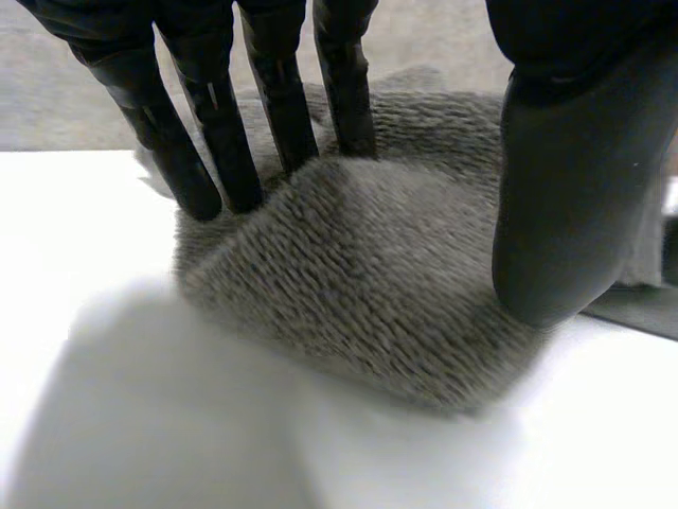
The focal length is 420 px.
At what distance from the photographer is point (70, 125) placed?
1.814 ft

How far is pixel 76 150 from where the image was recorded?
22.27 inches

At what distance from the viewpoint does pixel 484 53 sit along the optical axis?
0.776m

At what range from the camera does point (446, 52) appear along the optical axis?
74.3 centimetres

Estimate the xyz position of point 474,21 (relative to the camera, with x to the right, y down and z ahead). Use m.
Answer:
(0.242, -0.426, 0.744)

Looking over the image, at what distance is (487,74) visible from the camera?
0.795 meters

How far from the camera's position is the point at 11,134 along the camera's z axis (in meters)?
0.530

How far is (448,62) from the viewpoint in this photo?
0.751 m

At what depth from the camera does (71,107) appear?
21.52 inches

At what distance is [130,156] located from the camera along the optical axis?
538 millimetres
